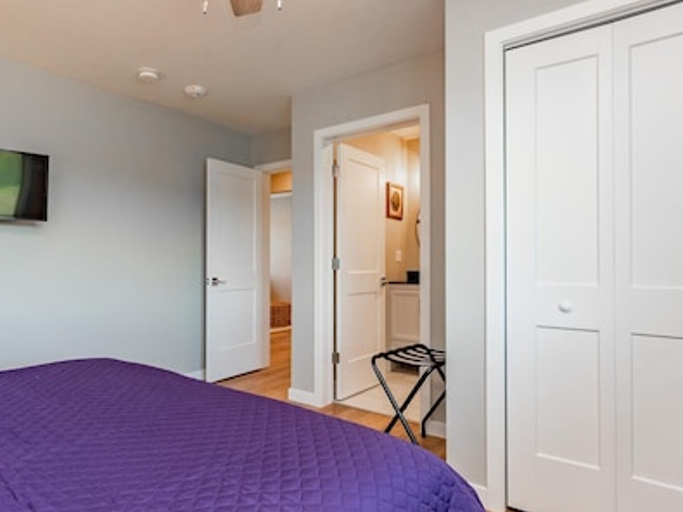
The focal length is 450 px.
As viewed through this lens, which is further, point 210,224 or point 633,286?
point 210,224

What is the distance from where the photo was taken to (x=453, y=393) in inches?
86.8

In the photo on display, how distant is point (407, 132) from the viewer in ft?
15.7

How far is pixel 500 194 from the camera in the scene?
2.14m

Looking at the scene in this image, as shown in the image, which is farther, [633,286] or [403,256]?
[403,256]

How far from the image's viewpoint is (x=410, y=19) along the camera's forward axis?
8.84 feet

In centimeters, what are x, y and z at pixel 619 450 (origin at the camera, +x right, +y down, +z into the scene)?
(107, 77, 190)

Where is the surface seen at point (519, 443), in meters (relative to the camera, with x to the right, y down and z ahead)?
(0.77, 0.83, 2.08)

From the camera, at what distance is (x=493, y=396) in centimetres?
210

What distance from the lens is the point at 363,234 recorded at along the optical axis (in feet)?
12.8

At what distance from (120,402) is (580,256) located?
185 cm

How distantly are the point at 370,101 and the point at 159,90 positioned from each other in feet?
5.30

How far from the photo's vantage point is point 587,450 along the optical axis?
1.96 m

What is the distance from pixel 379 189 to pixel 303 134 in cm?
91

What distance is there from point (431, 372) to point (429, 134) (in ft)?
5.01

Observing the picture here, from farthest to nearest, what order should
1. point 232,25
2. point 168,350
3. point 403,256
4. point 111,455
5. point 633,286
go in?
point 403,256, point 168,350, point 232,25, point 633,286, point 111,455

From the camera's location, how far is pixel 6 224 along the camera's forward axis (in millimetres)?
2727

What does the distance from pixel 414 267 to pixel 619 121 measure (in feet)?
11.2

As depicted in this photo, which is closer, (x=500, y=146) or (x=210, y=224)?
(x=500, y=146)

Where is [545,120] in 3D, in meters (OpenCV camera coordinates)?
(0.83, -0.56, 2.10)

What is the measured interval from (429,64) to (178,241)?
2.40 meters

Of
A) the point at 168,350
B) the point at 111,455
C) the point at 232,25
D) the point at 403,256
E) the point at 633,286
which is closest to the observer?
the point at 111,455

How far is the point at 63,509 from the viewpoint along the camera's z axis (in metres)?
0.71
